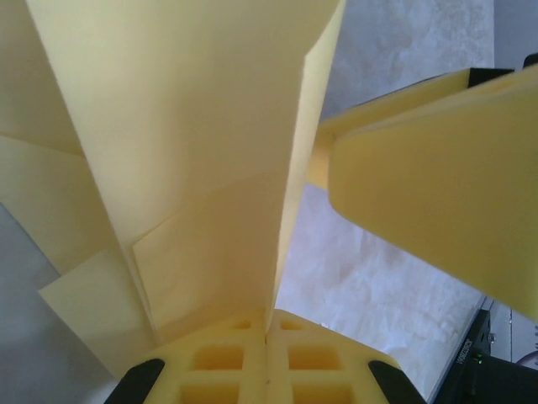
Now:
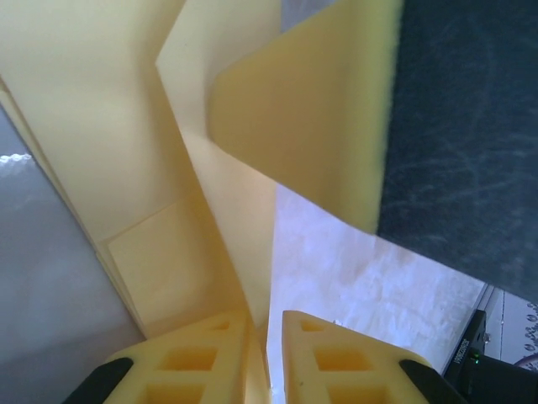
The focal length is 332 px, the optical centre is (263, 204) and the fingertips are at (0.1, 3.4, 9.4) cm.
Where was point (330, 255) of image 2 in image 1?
[313, 260]
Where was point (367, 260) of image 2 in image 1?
[353, 264]
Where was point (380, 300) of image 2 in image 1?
[369, 303]
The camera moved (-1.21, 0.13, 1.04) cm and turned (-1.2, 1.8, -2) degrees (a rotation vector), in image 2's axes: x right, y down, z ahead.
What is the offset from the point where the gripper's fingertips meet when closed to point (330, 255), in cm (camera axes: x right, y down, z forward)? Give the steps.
Match in image 1: (313, 260)
Lens distortion: small
Corrected for the turn = (313, 260) rotated by (1.2, -1.8, 2) degrees = (300, 254)
Parallax in x = 300 − 330 = -30 px
Pixels from centre = 300 − 263 = 37 px
Depth = (focal length × move right − pixels from centre × move ahead) / parallax = (332 × (-1.21) − 37 × 1.04) / (-30) = (-401.72 − 38.48) / (-30) = -440.2 / (-30) = 14.7 cm
Right of the camera = (x − centre x) × depth / focal length = (330 − 263) × 14.7 / 332 = 3.0 cm
Down from the camera = (y − centre y) × depth / focal length = (255 − 204) × 14.7 / 332 = 2.3 cm
Offset = (right, down, depth) − fingertips = (3.0, 2.3, 14.7) − (0.1, 3.4, 9.4) = (2.9, -1.1, 5.3) cm
Would the fingertips close on that exact spot? no
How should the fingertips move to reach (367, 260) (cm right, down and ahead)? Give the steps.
Match in image 1: (353, 264)
Lens distortion: small
Corrected for the turn = (353, 264) rotated by (1.2, -1.8, 2) degrees = (340, 259)
Parallax in x = 340 − 367 = -27 px
Pixels from centre = 340 − 263 = 77 px
Depth = (focal length × move right − pixels from centre × move ahead) / parallax = (332 × (-1.21) − 77 × 1.04) / (-27) = (-401.72 − 80.08) / (-27) = -481.8 / (-27) = 17.8 cm
Right of the camera = (x − centre x) × depth / focal length = (367 − 263) × 17.8 / 332 = 5.6 cm
Down from the camera = (y − centre y) × depth / focal length = (260 − 204) × 17.8 / 332 = 3.0 cm
Offset = (right, down, depth) − fingertips = (5.6, 3.0, 17.8) − (0.1, 3.4, 9.4) = (5.5, -0.4, 8.4) cm
Would the fingertips close on that exact spot? no
